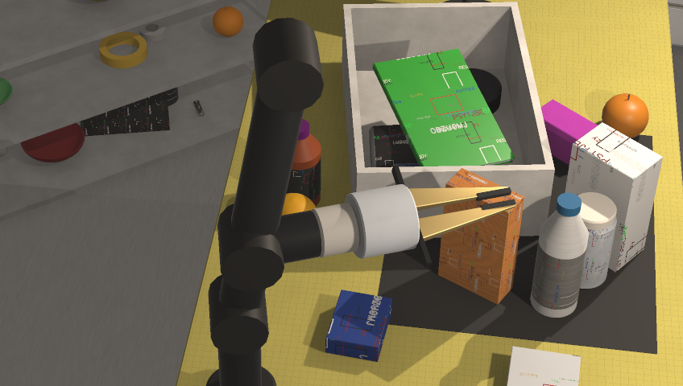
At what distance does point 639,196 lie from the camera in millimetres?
1991

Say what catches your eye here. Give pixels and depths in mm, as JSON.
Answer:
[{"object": "bottle", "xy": [560, 259], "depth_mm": 1928}]

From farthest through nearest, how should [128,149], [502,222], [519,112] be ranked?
[128,149]
[519,112]
[502,222]

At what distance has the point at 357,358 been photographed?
6.363ft

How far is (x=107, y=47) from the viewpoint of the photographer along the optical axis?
3.560 m

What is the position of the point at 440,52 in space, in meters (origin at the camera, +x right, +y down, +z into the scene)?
(0.140, -0.200, 2.198)

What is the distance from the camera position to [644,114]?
2.234 metres

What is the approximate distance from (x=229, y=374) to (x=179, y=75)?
5.835 ft

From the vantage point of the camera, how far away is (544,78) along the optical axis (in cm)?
237.2

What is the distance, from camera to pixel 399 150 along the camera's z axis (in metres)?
2.137

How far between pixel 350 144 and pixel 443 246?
23.6cm

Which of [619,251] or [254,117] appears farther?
[619,251]

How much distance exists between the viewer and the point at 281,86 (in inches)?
59.53

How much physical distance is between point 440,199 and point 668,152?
0.686 metres

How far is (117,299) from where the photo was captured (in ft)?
10.756

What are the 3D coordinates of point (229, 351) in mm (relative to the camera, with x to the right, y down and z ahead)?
(-128, 181, 1761)

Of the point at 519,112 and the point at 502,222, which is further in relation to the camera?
the point at 519,112

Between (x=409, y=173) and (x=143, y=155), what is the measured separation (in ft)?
5.488
